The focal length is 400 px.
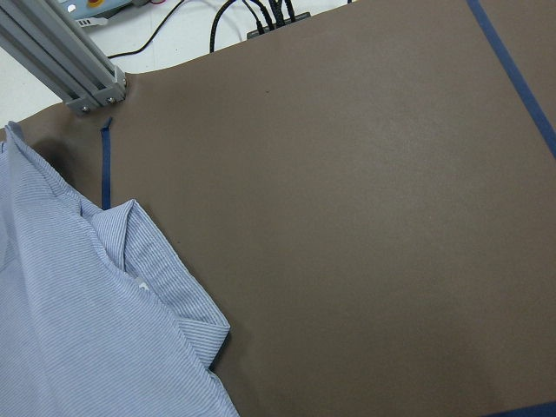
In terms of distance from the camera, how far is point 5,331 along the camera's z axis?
37.7 cm

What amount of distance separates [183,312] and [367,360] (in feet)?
0.504

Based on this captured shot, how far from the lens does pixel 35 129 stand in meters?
0.475

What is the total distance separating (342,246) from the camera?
1.072ft

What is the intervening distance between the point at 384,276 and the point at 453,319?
0.181 feet

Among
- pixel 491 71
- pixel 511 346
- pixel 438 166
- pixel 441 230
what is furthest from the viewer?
pixel 491 71

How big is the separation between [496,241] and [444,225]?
38 mm

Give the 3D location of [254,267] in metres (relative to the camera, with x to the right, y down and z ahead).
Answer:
(-0.020, 0.051, 0.339)

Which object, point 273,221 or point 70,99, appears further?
point 70,99

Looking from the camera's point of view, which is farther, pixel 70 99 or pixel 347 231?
pixel 70 99

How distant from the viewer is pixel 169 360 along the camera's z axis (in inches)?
12.78

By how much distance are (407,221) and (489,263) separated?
65mm

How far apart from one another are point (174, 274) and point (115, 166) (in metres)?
0.147

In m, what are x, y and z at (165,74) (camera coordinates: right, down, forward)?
(-0.128, -0.150, 0.453)

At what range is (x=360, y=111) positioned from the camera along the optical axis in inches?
14.66

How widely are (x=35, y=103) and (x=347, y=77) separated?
0.542 m

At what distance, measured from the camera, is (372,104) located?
0.372 metres

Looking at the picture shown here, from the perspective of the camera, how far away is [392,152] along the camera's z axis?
13.71 inches

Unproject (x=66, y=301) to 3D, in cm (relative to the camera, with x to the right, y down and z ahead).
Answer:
(-19.7, 8.7, 37.2)

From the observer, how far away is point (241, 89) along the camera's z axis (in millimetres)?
419

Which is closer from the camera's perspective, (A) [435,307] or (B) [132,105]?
(A) [435,307]

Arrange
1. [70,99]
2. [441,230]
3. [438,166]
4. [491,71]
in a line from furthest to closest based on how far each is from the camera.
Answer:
[70,99] → [491,71] → [438,166] → [441,230]

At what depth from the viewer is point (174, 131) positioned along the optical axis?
42.0 cm
